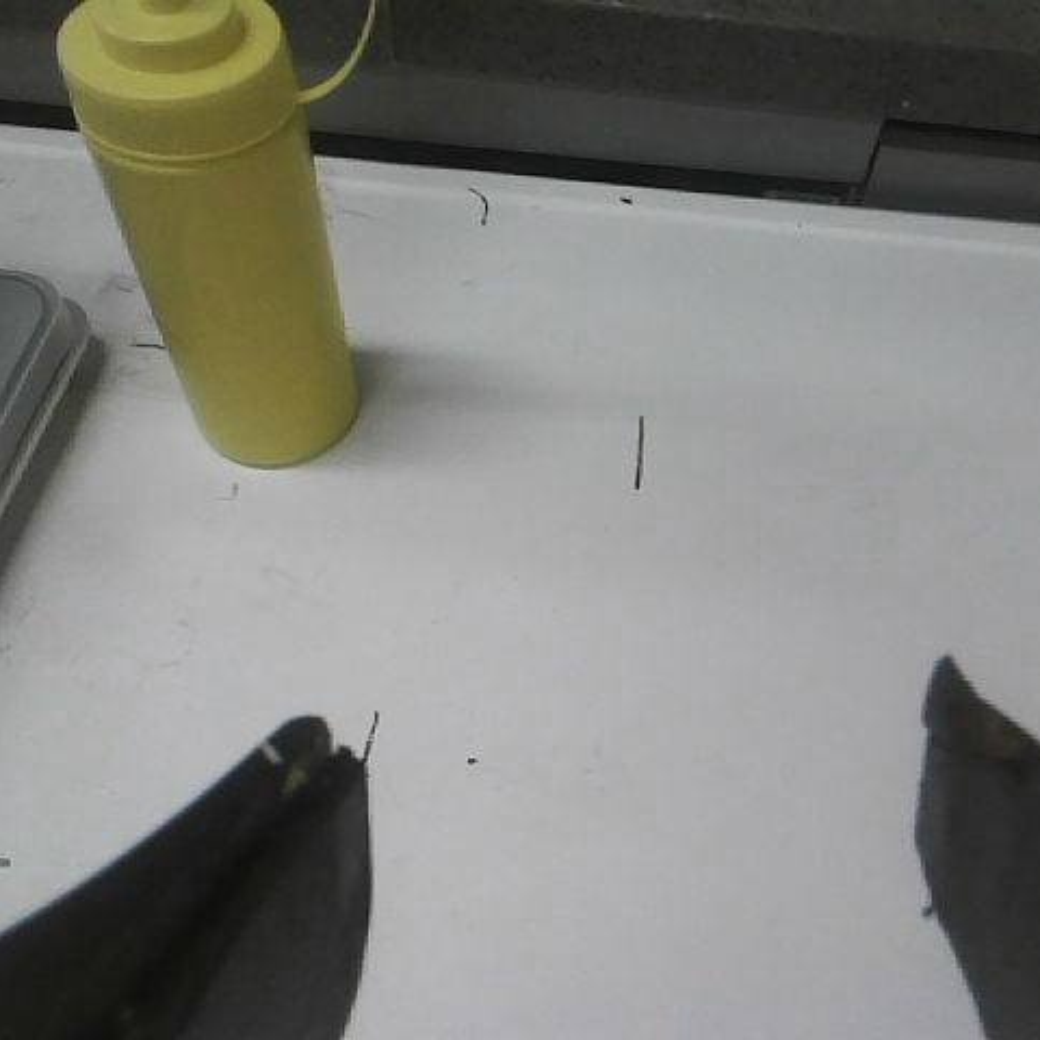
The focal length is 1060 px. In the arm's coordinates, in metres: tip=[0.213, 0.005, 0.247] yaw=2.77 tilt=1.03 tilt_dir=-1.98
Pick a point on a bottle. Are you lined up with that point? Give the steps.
Bottle: pixel (185, 96)
Where the gripper would land if lowered vertically: below the picture
Offset right in the picture ≈ -0.113 m
Offset up in the picture ≈ 0.212 m
Picture right, in the arm's axes = (cos(yaw), sin(yaw)) = (cos(2.77), sin(2.77)) = (-0.932, 0.363)
Picture up, in the arm's axes = (-sin(yaw), cos(yaw)) = (-0.363, -0.932)
Move = offset right × picture right + offset up × picture up = -0.113 × (-0.932, 0.363) + 0.212 × (-0.363, -0.932) = (0.028, -0.239) m
Target = tip + move = (0.213, 0.005) + (0.028, -0.239) = (0.241, -0.234) m
Distance to move = √(0.028² + (-0.239)²) = 0.241 m
Lined up (within 0.02 m)? 0.241 ≥ 0.02, so no
